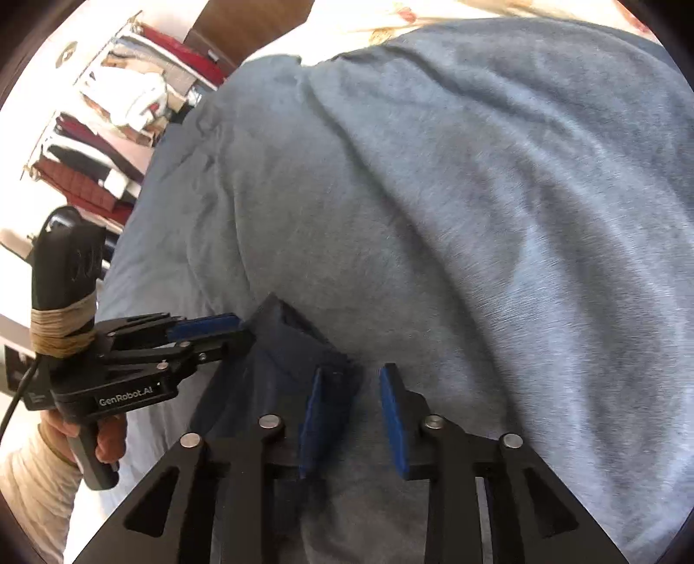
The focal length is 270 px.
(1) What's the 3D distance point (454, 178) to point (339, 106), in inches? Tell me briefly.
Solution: Straight-line distance, point (454, 178) to point (339, 106): 5.4 in.
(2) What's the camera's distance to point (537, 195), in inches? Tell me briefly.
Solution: The distance from the camera to point (537, 195) is 3.5 in.
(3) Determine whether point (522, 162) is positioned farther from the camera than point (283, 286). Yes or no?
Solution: no
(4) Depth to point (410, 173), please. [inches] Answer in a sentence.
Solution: From the viewpoint of this photo, point (410, 173) is 5.0 in away.
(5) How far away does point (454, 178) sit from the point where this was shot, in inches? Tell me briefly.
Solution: From the lens, point (454, 178) is about 4.5 in away.
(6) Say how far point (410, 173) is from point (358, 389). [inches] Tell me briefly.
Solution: Point (410, 173) and point (358, 389) sit about 4.4 in from each other.
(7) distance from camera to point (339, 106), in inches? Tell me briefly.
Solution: The picture puts point (339, 106) at a depth of 7.2 in.
